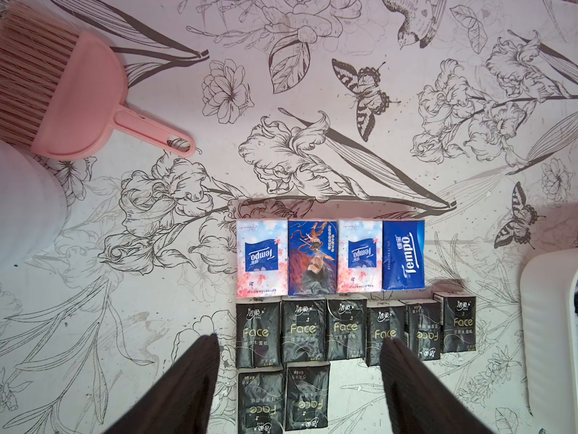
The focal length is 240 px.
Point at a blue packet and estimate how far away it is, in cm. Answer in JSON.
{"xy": [403, 234], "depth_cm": 26.8}
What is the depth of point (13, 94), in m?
0.226
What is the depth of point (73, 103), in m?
0.234
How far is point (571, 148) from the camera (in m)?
0.346
